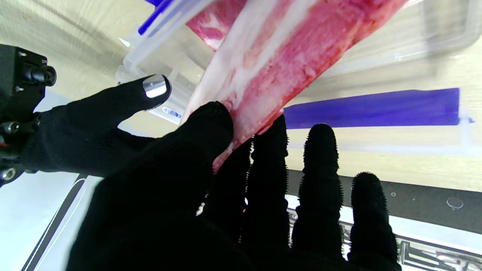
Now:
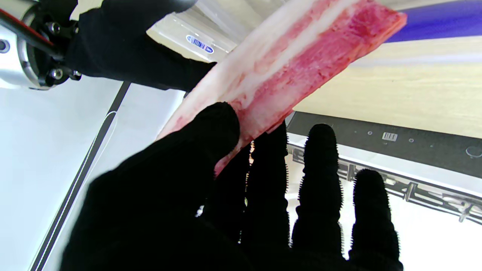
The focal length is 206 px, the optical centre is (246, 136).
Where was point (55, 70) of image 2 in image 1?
[5, 171]
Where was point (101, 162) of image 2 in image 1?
[64, 236]
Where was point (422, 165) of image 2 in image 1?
[409, 221]
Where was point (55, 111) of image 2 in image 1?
[16, 181]
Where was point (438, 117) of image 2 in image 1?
[413, 173]
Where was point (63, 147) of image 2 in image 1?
[19, 223]
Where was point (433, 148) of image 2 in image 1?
[415, 202]
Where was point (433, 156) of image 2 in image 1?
[417, 210]
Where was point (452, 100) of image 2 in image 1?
[422, 159]
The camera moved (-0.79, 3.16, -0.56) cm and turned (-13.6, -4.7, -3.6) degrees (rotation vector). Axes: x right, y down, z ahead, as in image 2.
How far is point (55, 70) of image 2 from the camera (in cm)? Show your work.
Match in image 1: (5, 171)
Lens distortion: too large to triangulate
Estimated depth ~ 17.0 cm
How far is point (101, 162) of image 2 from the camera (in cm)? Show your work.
Match in image 1: (64, 236)
Lens distortion: small
Corrected for the turn = (64, 236) rotated by (13.6, 4.7, 3.6) degrees = (100, 167)
Disparity in y = 167 - 162 = 5 px, too small to triangulate
Estimated depth ~ 104.2 cm
